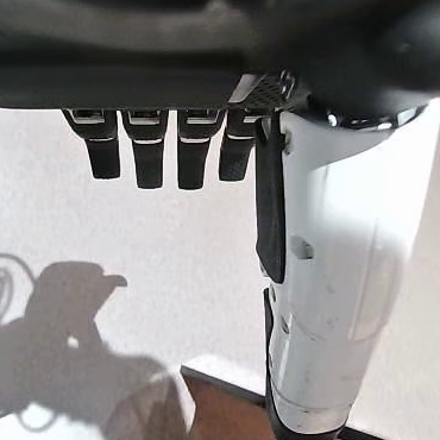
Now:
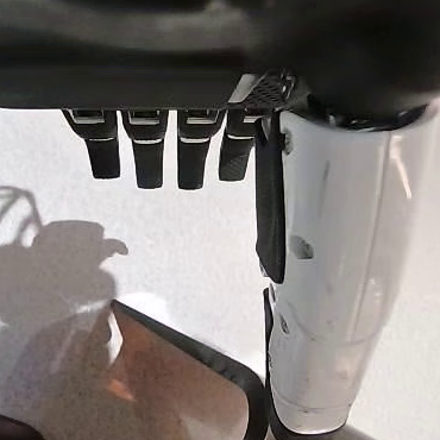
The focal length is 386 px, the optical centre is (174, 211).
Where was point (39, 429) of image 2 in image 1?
out of view
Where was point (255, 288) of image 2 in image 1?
hidden
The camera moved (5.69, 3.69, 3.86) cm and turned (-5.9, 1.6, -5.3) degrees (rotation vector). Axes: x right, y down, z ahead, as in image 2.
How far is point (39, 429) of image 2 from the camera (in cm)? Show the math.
Same point in image 1: out of view, so can't triangulate
Estimated depth ≈ 42.7 cm
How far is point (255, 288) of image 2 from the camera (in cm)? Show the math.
Same point in image 1: hidden, so can't triangulate
Estimated depth ≈ 59.1 cm
